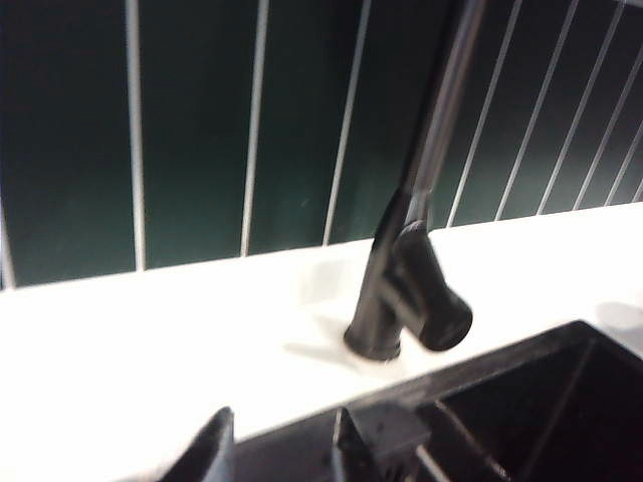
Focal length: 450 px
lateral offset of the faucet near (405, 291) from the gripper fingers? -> Close to 6.0 centimetres to the right.
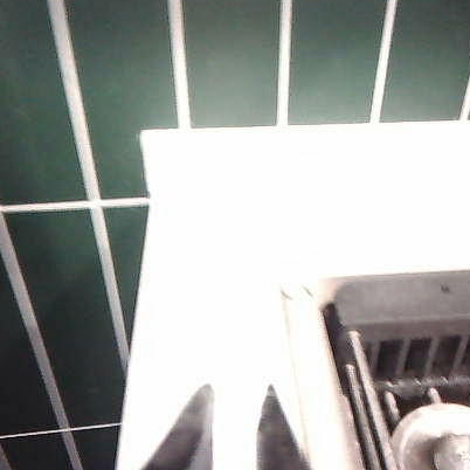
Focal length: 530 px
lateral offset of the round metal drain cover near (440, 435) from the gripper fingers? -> Close to 9.9 centimetres to the right.
